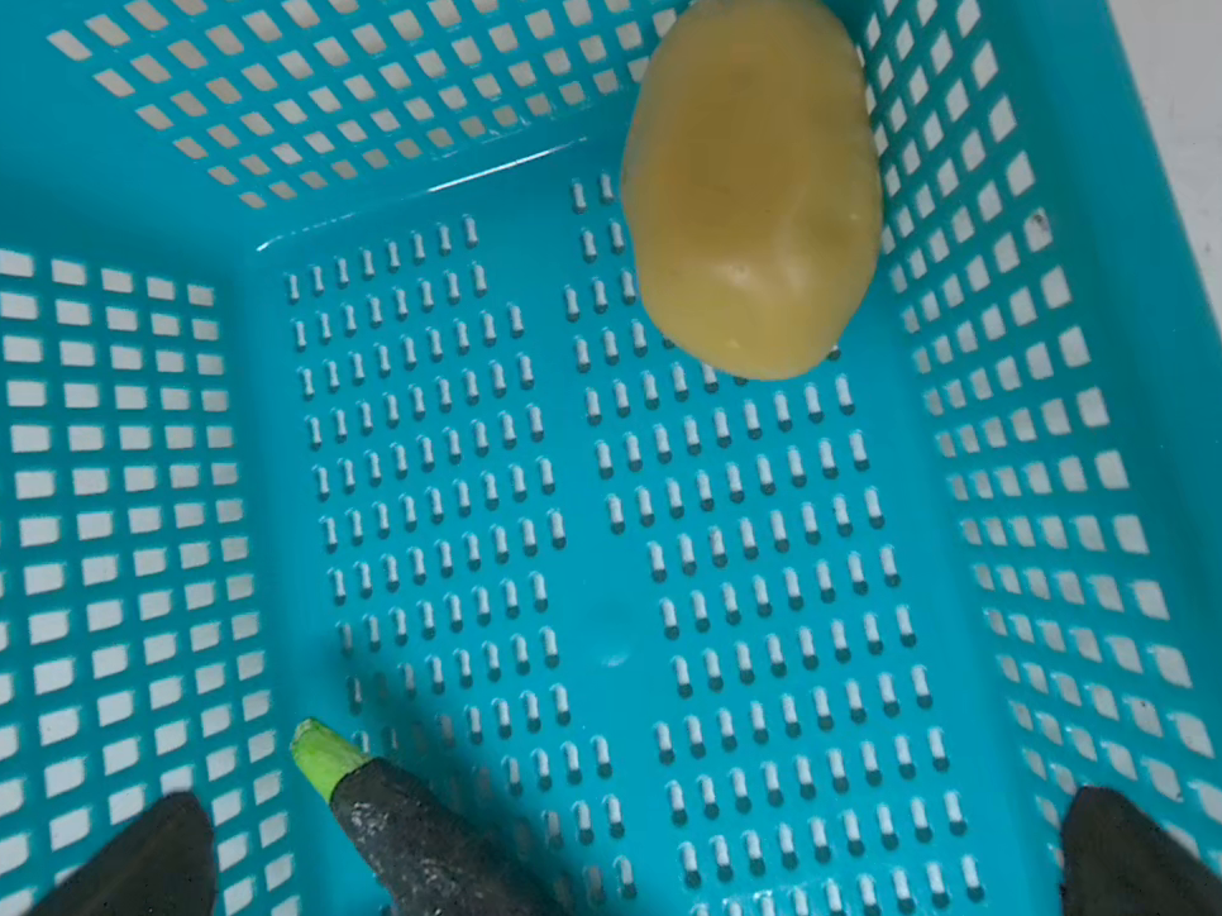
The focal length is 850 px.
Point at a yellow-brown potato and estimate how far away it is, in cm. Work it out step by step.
Pixel: (755, 205)
Edge pixels: (624, 205), (874, 161)
Span in pixels = √((874 - 624)² + (205 - 161)²) = 254 px
Physical span ≈ 6.3 cm
Distance from the camera = focal length · physical span / span in pixels = 850 · 6.3 / 254 = 21.1 cm
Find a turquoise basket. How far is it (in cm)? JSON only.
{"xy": [275, 437], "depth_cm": 27.2}
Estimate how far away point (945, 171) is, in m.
0.194
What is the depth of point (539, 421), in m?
0.262
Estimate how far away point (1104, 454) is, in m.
0.154
